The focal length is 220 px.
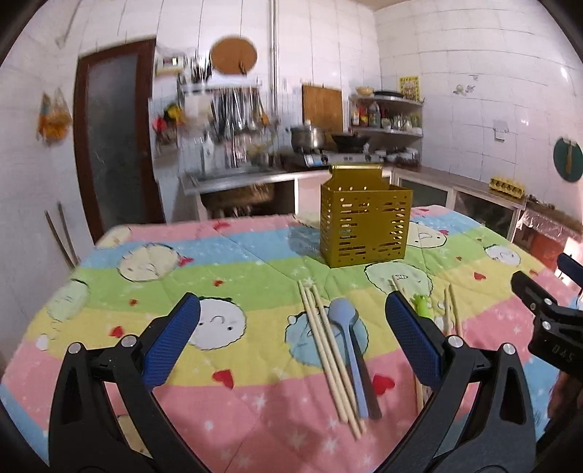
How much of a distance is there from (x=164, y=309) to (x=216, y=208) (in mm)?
995

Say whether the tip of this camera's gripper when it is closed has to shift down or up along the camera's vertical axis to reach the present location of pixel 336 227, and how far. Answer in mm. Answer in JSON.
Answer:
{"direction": "up", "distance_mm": 41}

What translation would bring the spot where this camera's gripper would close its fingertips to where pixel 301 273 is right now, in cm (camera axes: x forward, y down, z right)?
(22.6, 3.2, 1.6)

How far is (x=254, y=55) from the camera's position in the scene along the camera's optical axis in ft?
4.36

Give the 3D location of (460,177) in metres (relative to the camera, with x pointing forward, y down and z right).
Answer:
(1.479, -0.465, 1.432)

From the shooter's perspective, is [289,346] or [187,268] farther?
[187,268]

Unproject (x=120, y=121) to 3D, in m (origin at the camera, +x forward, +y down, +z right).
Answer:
(1.089, -0.770, -1.190)

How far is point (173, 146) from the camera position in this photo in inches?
47.31

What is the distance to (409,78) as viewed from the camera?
5.527 ft

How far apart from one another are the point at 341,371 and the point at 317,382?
0.089ft

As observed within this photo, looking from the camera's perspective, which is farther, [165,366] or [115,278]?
[115,278]

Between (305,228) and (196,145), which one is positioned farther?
(196,145)

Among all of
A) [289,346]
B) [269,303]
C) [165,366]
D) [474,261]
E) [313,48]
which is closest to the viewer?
[165,366]

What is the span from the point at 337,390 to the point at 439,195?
5.218 feet

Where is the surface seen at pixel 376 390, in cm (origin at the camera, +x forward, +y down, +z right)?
(16.4, 15.2, 8.1)

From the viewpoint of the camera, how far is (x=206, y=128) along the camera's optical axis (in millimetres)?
1407

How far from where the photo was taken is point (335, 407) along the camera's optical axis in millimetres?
153

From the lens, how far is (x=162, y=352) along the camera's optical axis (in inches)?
2.64

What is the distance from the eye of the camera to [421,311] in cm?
25.2

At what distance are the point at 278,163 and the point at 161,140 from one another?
85.1 centimetres

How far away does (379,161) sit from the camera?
5.436 ft

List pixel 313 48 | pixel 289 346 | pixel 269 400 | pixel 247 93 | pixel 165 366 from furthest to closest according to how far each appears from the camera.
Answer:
1. pixel 313 48
2. pixel 247 93
3. pixel 289 346
4. pixel 269 400
5. pixel 165 366

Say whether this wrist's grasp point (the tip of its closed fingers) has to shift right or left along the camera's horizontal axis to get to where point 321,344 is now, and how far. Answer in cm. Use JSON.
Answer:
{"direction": "right", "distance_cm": 3.4}

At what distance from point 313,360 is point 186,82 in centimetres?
168.2

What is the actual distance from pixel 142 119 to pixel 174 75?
0.38 m

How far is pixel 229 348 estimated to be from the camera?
0.22 m

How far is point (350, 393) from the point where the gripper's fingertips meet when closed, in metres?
0.13
